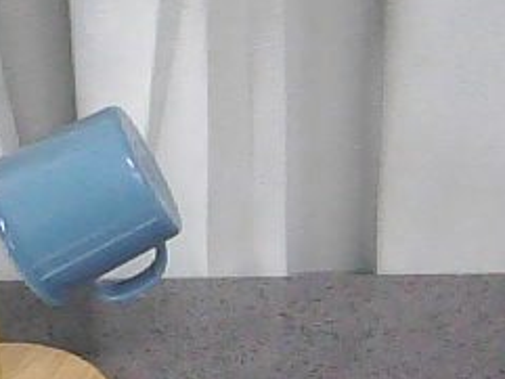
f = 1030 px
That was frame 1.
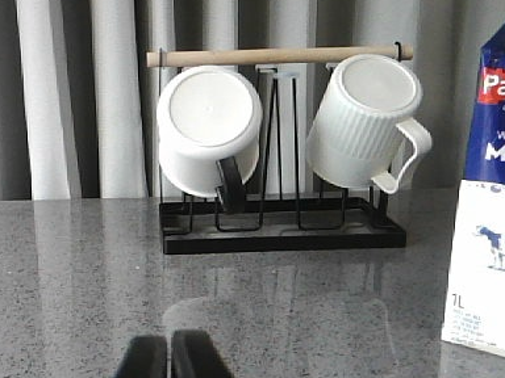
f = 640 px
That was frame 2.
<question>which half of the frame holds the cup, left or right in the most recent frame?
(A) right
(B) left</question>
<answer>A</answer>
